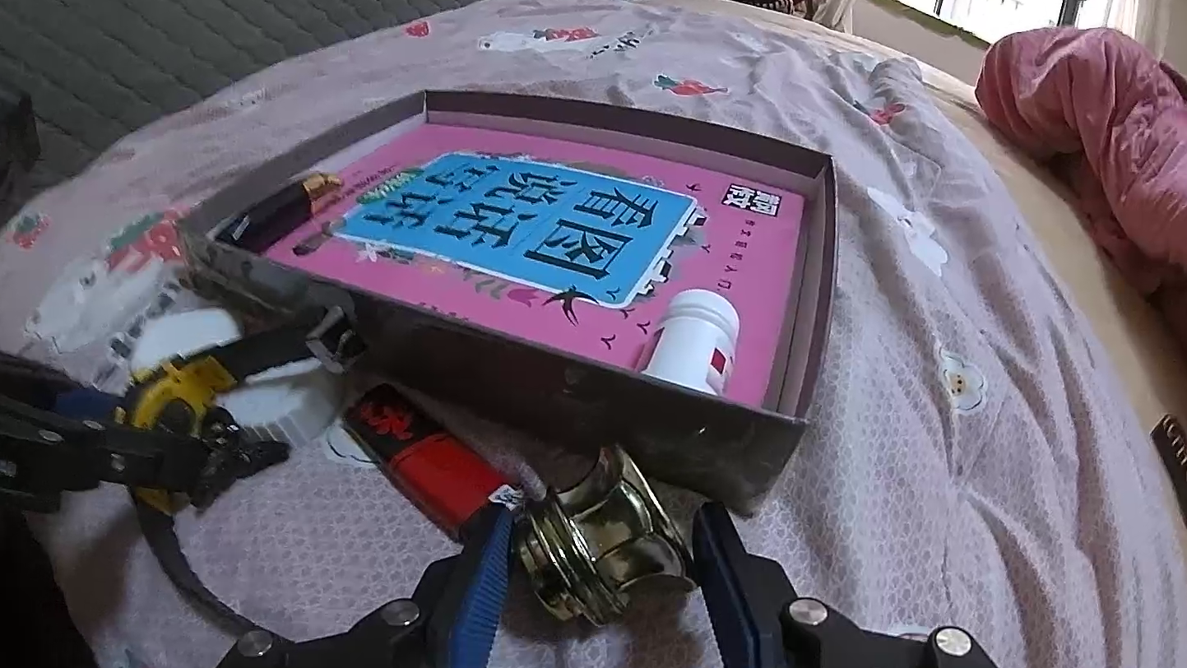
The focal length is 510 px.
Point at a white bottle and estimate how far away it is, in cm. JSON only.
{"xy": [695, 342], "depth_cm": 13.8}
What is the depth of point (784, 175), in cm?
27.7
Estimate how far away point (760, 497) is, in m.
0.138
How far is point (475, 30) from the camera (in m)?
0.582
